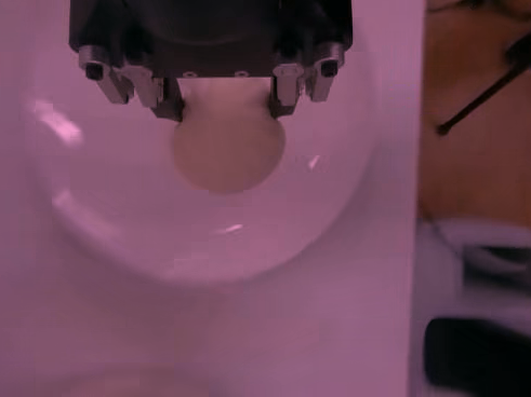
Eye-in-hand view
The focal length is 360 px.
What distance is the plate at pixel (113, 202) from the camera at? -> About 31.8 centimetres
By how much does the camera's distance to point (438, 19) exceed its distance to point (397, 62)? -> About 70.6 centimetres
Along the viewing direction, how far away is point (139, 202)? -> About 32.3 centimetres
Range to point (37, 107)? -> About 30.1 centimetres
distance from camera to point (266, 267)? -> About 31.1 centimetres
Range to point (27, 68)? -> About 32.9 centimetres
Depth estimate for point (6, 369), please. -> About 33.7 centimetres
